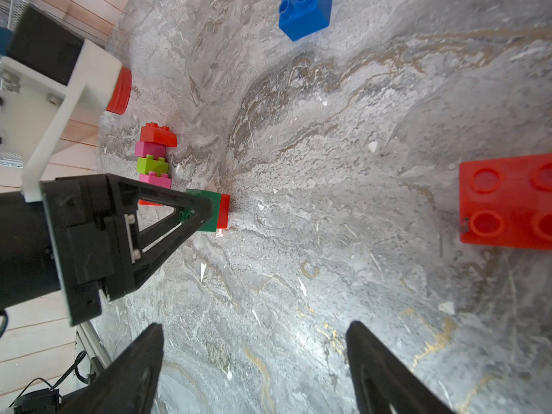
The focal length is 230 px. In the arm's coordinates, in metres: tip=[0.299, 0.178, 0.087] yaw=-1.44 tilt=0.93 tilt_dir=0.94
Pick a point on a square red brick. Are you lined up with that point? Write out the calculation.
Square red brick: pixel (524, 200)
Going straight down, the gripper lands at: (341, 299)
Offset right in the image ≈ 0.080 m
Offset up in the image ≈ 0.051 m
Image right, in the arm's axes = (cos(yaw), sin(yaw)) = (cos(-1.44), sin(-1.44)) = (0.130, -0.991)
Image up, in the arm's axes = (-sin(yaw), cos(yaw)) = (0.991, 0.130)
Move = offset right · image right + offset up · image up = 0.080 · (0.130, -0.991) + 0.051 · (0.991, 0.130) = (0.061, -0.073) m
Target = tip + move = (0.299, 0.178) + (0.061, -0.073) = (0.360, 0.105) m
Length of the move = √(0.061² + (-0.073)²) = 0.095 m
Lined up (within 0.02 m)? 0.095 ≥ 0.02, so no
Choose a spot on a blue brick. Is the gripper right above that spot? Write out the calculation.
Blue brick: pixel (304, 16)
Going straight down, the gripper lands at: (341, 299)
Offset right in the image ≈ -0.010 m
Offset up in the image ≈ 0.180 m
Image right, in the arm's axes = (cos(yaw), sin(yaw)) = (cos(-1.44), sin(-1.44)) = (0.130, -0.991)
Image up, in the arm's axes = (-sin(yaw), cos(yaw)) = (0.991, 0.130)
Move = offset right · image right + offset up · image up = -0.010 · (0.130, -0.991) + 0.180 · (0.991, 0.130) = (0.177, 0.033) m
Target = tip + move = (0.299, 0.178) + (0.177, 0.033) = (0.476, 0.211) m
Length of the move = √(0.177² + 0.033²) = 0.180 m
Lined up (within 0.02 m)? 0.180 ≥ 0.02, so no
